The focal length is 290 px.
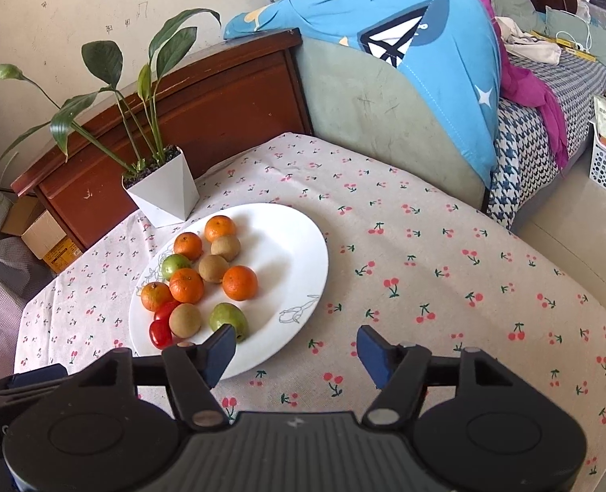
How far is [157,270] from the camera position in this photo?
0.297 m

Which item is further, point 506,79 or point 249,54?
point 249,54

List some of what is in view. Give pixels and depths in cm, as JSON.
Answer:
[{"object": "white plate", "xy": [295, 248], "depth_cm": 27.2}, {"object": "blue cover", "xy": [419, 72], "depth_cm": 25.8}, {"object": "white potted plant", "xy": [165, 192], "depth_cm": 34.2}]

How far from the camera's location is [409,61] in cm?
25.8

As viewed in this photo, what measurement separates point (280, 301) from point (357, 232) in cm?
9.8

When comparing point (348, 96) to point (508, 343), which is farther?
point (348, 96)

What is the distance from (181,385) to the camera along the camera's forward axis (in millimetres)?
66

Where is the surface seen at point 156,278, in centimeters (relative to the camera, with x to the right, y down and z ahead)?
(-15.5, 3.3, 28.8)

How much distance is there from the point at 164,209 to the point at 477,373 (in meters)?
0.371

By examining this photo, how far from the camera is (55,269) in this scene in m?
0.480

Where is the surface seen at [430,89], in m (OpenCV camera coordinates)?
(0.133, -0.165, 0.260)

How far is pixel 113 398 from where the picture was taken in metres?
0.053

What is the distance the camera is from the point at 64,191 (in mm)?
329

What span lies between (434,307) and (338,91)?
1.112 feet

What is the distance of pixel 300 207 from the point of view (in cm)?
32.7

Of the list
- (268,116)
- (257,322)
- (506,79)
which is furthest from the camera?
(268,116)

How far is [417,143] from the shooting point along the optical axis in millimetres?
329

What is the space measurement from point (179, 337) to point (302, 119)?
1.361 ft
